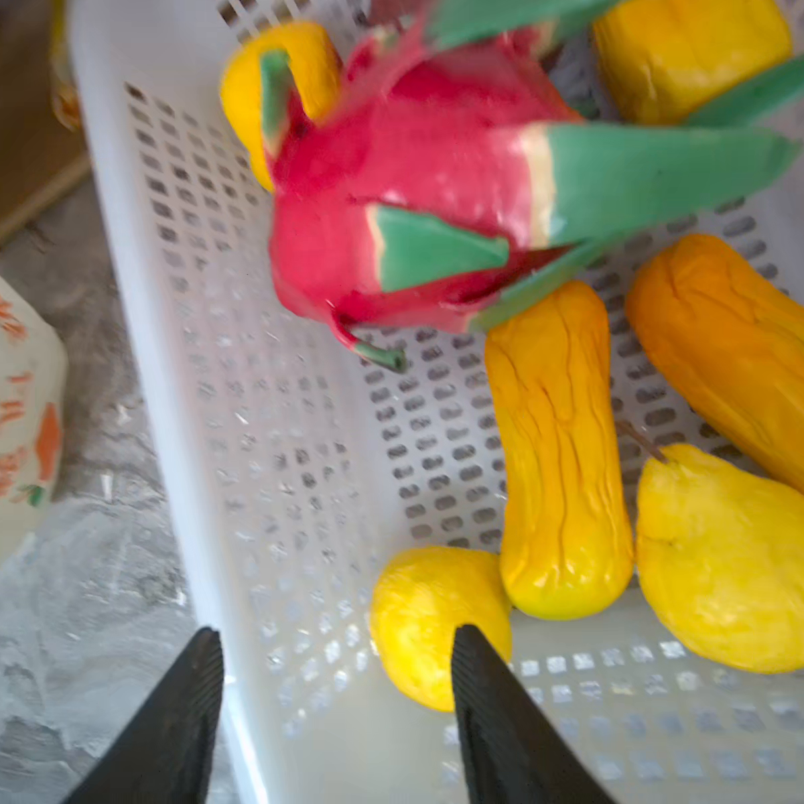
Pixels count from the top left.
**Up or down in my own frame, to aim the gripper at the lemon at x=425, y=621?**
down

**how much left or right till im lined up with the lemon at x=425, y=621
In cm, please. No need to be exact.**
right 3 cm

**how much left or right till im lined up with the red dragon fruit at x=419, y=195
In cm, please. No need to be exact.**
right 3 cm

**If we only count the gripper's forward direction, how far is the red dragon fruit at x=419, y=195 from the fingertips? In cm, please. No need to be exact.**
8 cm

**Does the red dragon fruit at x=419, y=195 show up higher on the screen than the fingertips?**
yes

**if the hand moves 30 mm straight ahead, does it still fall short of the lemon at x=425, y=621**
yes

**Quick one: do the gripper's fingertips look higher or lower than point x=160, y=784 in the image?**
higher

